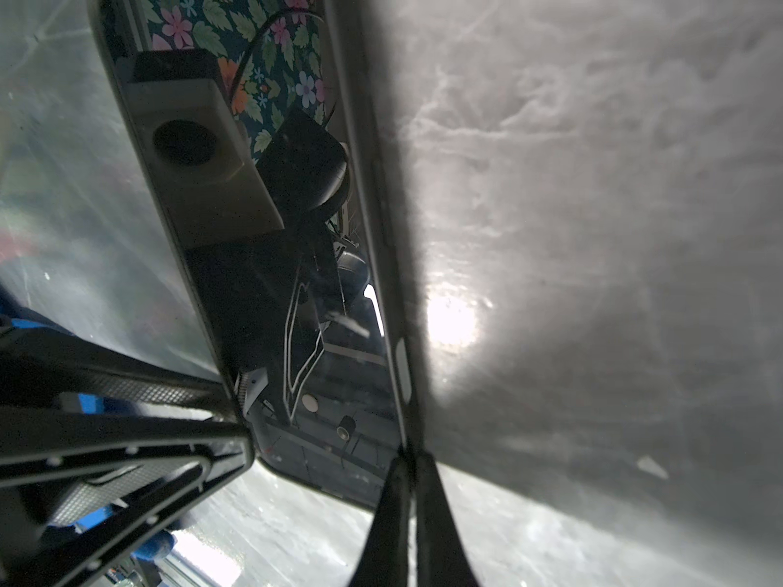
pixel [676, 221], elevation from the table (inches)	0
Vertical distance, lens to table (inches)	3
